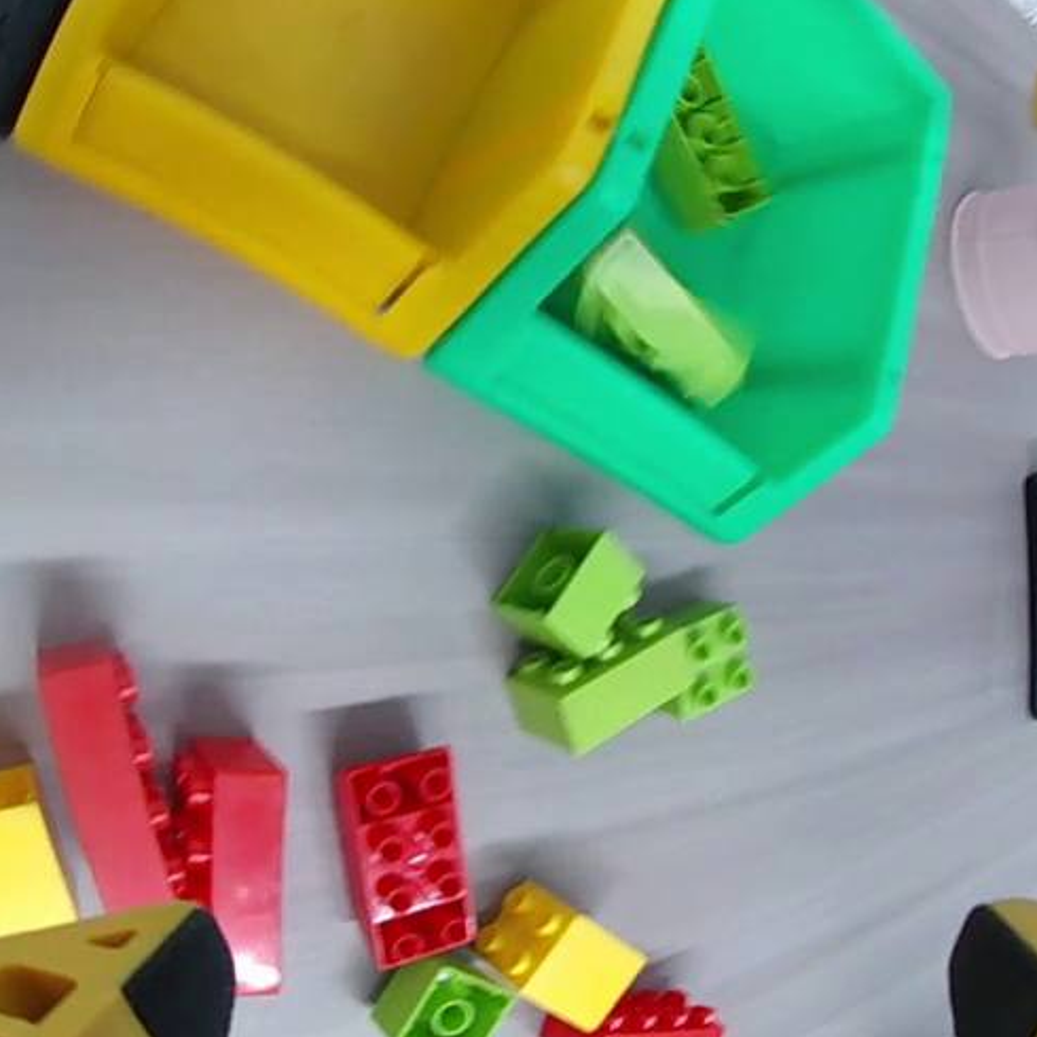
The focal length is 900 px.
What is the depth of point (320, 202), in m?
0.186
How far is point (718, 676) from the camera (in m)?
0.295
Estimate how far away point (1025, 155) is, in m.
0.479
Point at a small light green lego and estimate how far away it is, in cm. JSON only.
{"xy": [439, 1006], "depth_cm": 24.0}
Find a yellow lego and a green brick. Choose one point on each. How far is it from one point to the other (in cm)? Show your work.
Yellow lego: pixel (568, 966), depth ≈ 25.4 cm
Green brick: pixel (574, 703), depth ≈ 24.9 cm
Offset across the image ≈ 8.5 cm
Depth offset = 25.4 − 24.9 = 0.5 cm
Total distance = √(offset across the image² + depth offset²) = √(8.5² + 0.5²) = 8.5 cm
